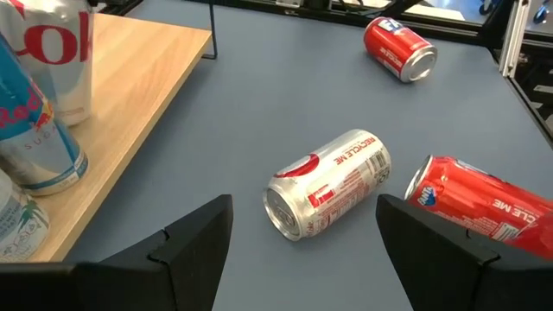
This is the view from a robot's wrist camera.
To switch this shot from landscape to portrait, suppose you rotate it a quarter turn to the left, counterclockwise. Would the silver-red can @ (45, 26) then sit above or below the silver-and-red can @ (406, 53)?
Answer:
Below.
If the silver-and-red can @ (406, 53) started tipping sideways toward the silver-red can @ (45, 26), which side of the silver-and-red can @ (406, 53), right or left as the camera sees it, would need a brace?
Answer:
Left.
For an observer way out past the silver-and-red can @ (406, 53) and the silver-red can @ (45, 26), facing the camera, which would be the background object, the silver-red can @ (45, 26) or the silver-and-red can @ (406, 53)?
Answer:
The silver-red can.
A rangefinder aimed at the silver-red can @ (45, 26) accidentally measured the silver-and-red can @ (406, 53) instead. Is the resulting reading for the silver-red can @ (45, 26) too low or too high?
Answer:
Too high.
